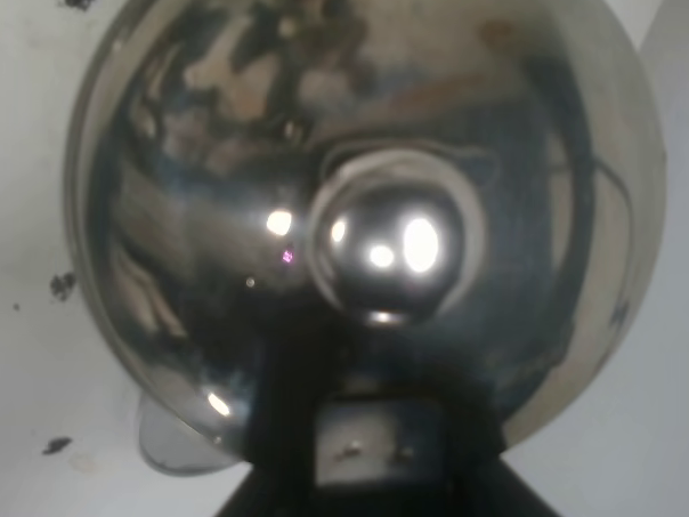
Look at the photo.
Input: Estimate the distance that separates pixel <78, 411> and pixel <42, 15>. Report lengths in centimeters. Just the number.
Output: 15.8
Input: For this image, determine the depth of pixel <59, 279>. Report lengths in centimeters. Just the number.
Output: 23.2
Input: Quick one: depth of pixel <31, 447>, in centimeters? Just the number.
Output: 27.3
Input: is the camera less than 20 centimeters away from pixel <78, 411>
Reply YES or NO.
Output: NO
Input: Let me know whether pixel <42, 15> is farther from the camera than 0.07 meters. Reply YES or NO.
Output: YES
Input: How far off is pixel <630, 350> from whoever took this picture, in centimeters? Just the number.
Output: 40.8
